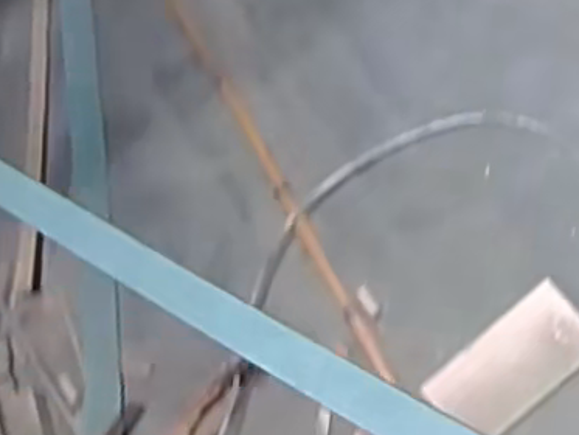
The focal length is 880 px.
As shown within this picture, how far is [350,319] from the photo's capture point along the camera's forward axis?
145.3cm

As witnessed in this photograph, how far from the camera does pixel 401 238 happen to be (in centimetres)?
148.1

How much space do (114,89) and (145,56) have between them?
0.08 meters

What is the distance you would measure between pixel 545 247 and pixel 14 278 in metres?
0.90

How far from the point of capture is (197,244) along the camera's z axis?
1536mm

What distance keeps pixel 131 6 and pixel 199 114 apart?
0.30 metres

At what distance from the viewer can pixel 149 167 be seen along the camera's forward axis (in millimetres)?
1602

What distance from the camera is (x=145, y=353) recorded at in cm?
155.7

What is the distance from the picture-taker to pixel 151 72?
5.703ft

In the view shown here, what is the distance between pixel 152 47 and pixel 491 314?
0.78 meters

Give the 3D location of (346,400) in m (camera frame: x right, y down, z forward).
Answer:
(0.032, 0.101, 0.488)

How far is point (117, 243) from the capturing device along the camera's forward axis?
24.26 inches

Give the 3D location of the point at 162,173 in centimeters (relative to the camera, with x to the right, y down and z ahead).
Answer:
(-19.3, -6.7, 158.5)

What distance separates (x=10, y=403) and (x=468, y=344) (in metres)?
0.76

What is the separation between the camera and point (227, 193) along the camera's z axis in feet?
5.06

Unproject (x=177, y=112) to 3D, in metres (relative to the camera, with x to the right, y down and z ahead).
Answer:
(-0.167, -0.168, 1.597)

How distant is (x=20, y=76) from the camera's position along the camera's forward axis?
185.1 cm
